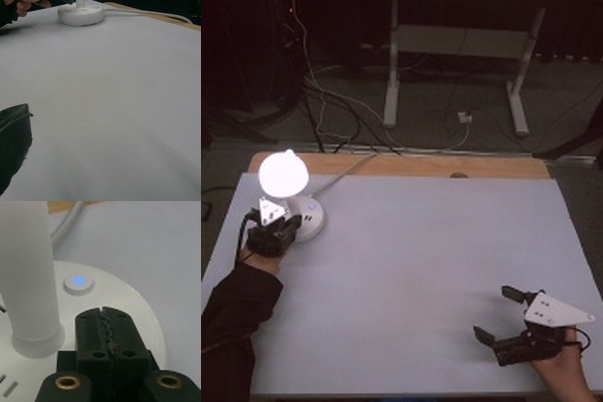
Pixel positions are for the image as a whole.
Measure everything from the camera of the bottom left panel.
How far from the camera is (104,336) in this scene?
0.09m

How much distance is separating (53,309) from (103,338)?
0.128ft

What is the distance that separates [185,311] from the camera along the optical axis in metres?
0.19

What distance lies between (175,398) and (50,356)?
0.07 m

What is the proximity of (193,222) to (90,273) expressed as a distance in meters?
0.14

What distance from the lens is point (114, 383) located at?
7.9cm

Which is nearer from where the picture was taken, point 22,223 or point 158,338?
point 22,223

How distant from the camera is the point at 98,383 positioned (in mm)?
78

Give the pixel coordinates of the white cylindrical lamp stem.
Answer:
(14, 247)

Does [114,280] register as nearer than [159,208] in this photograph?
Yes

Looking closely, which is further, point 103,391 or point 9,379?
point 9,379

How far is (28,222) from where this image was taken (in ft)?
0.29

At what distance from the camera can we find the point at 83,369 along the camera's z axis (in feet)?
0.26

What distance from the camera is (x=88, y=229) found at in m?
0.26

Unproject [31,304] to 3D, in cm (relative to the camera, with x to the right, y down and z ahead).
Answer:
(-2.6, 0.1, 11.1)

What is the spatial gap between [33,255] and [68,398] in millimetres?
50

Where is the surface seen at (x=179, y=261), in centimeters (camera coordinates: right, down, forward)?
(5.7, -2.9, 22.9)

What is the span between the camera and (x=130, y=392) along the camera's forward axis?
8.0cm
